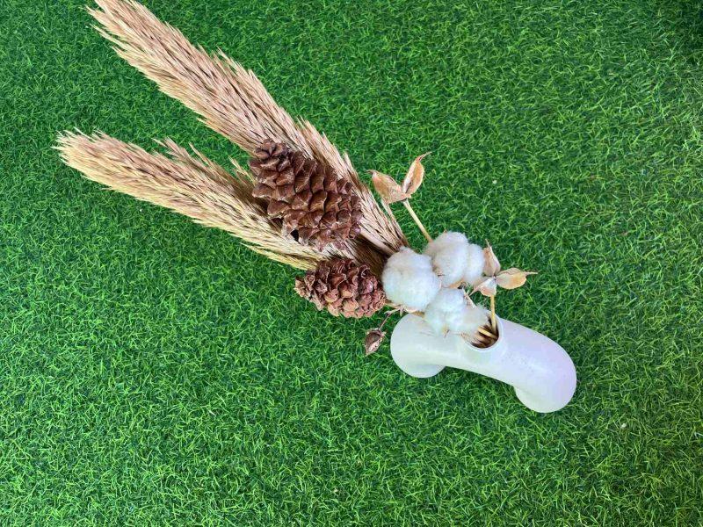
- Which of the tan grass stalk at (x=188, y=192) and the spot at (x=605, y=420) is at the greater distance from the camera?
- The spot at (x=605, y=420).
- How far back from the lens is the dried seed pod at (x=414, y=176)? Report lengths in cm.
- About 58.1 cm.
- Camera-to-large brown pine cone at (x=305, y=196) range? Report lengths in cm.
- About 53.5 cm.
